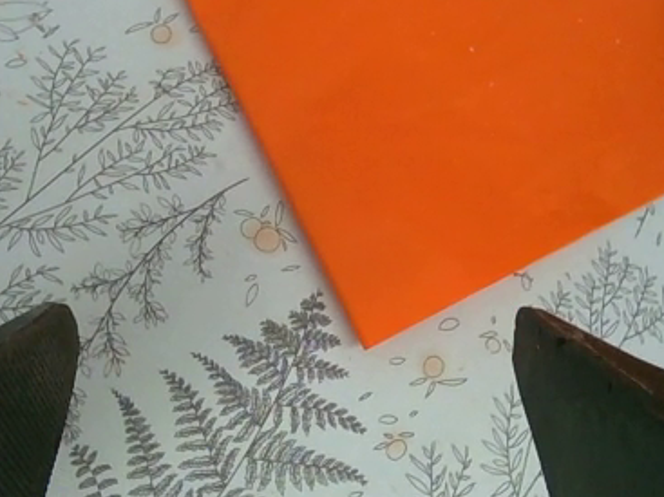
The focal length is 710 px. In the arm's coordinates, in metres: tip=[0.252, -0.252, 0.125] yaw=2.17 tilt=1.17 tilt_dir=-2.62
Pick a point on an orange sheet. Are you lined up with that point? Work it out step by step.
Orange sheet: at (493, 20)
Where the gripper would land if lowered vertically: (241, 373)
Offset right in the picture ≈ 0.106 m
Offset up in the picture ≈ 0.155 m
Picture right, in the arm's axes = (cos(yaw), sin(yaw)) = (cos(2.17), sin(2.17)) = (-0.564, 0.826)
Picture up, in the arm's axes = (-sin(yaw), cos(yaw)) = (-0.826, -0.564)
Move = offset right * picture right + offset up * picture up = 0.106 * (-0.564, 0.826) + 0.155 * (-0.826, -0.564) = (-0.188, 0.000) m
New position = tip + move = (0.252, -0.252) + (-0.188, 0.000) = (0.064, -0.252) m
Distance to move = sqrt((-0.188)^2 + 0.000^2) = 0.188 m
Lined up (within 0.02 m)? 0.188 >= 0.02, so no
